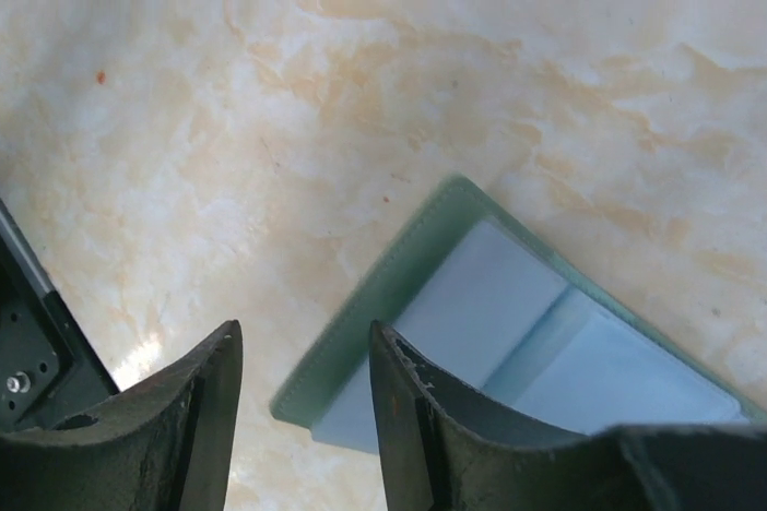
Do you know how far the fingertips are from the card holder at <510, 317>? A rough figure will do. 8 cm
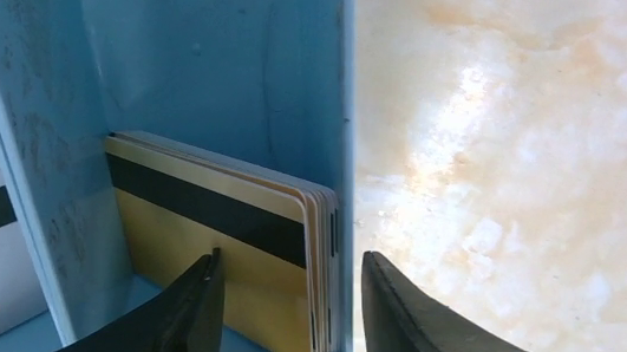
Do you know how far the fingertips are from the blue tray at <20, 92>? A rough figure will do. 8 cm
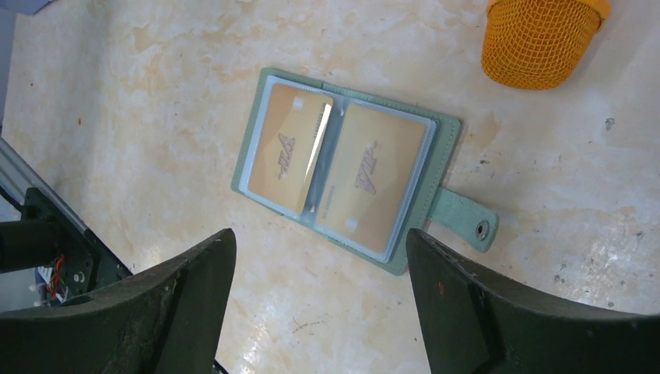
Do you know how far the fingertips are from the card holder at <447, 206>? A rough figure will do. 9 cm
